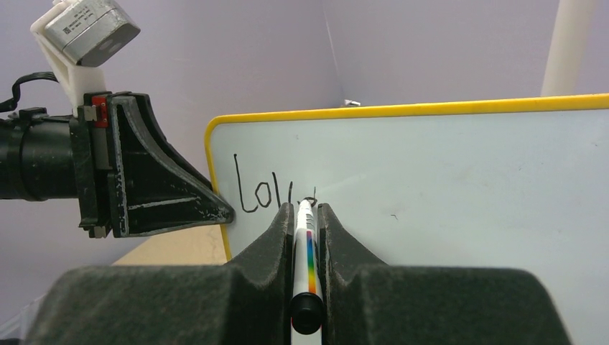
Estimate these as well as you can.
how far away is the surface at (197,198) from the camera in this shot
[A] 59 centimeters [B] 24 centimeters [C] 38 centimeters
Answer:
B
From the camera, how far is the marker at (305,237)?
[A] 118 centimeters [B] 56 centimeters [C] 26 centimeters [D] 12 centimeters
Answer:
D
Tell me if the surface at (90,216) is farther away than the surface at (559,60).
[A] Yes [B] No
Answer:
B
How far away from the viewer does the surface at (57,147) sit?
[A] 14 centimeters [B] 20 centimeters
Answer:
B
